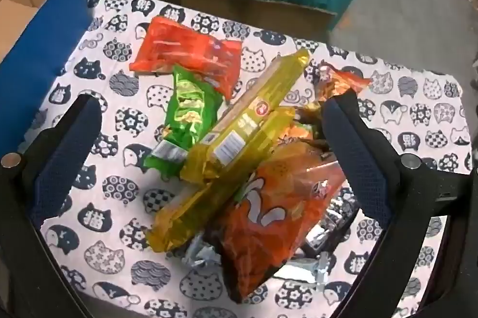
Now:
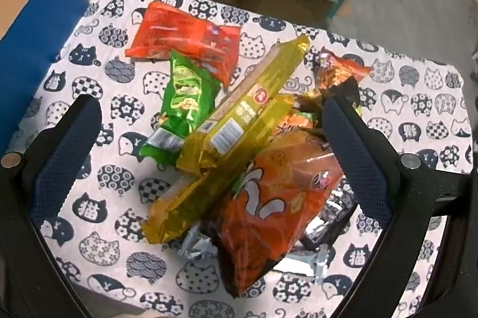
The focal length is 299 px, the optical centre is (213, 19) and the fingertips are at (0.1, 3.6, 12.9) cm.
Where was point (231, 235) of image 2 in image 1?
[234, 243]
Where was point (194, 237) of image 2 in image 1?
[198, 245]
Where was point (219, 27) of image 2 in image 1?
[221, 41]
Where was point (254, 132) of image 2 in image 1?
[256, 143]
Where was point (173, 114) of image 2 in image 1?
[177, 127]
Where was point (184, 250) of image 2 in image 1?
[188, 258]
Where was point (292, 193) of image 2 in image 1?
[293, 202]
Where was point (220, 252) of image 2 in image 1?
[223, 259]
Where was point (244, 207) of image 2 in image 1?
[246, 215]
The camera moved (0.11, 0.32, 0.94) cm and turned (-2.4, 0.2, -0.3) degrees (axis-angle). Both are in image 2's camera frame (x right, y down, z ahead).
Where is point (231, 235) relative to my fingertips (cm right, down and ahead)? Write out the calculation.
Match in image 1: (234, 243)
Lens distortion: too large to triangulate
Estimated depth ≈ 18.7 cm
Right of the camera ≈ 1.4 cm
Down from the camera ≈ 16.8 cm
Offset = (right, down, depth) - fingertips = (1.4, 16.8, 18.7) - (0.1, 3.6, 12.9) = (1.3, 13.2, 5.8) cm
If I closed now, would that point be between the fingertips? no
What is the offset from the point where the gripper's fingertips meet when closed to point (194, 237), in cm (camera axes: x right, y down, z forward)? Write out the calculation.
Match in image 1: (198, 245)
Lens distortion: too large to triangulate
Estimated depth ≈ 23.5 cm
Right of the camera ≈ -1.9 cm
Down from the camera ≈ 21.4 cm
Offset = (right, down, depth) - fingertips = (-1.9, 21.4, 23.5) - (0.1, 3.6, 12.9) = (-2.0, 17.8, 10.6) cm
If I closed now, would that point be between the fingertips? no
